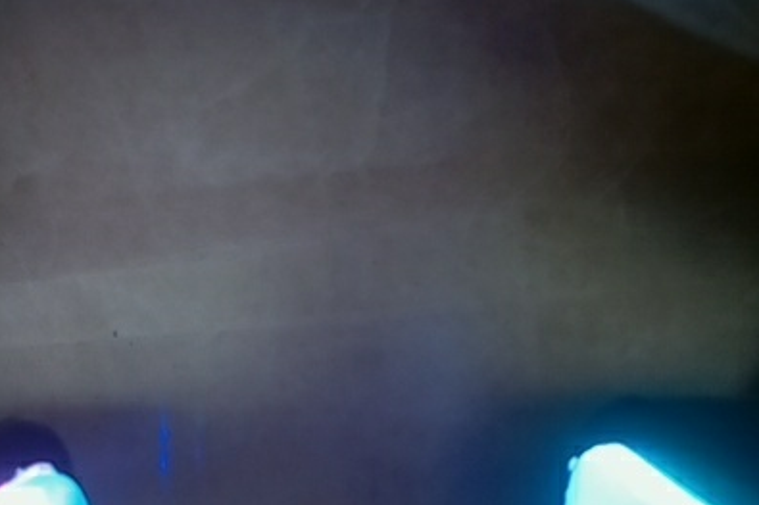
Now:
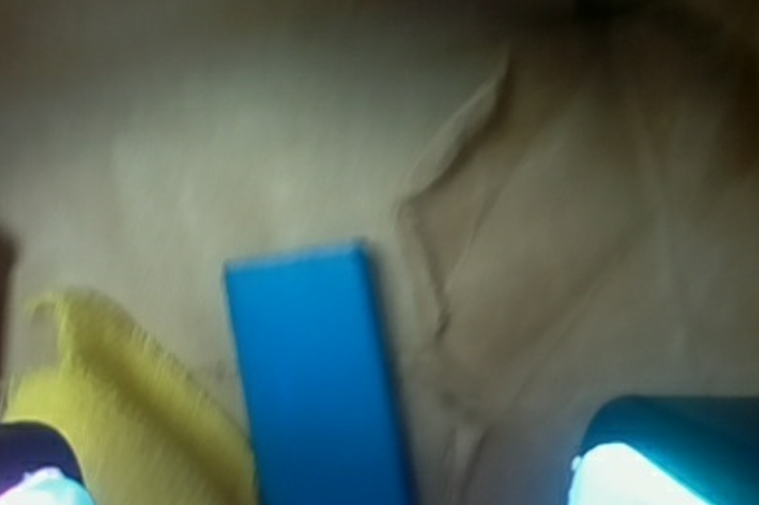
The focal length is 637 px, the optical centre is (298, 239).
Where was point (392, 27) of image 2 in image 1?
[673, 219]
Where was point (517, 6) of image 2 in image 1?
out of view
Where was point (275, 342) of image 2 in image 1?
out of view
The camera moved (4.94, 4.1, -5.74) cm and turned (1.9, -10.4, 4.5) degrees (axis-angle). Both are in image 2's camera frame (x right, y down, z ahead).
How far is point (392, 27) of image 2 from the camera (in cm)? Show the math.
In image 1: (673, 219)
Lens distortion: too large to triangulate
Estimated depth ≈ 13.7 cm
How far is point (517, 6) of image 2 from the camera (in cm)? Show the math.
In image 1: out of view, so can't triangulate
Estimated depth ≈ 13.1 cm
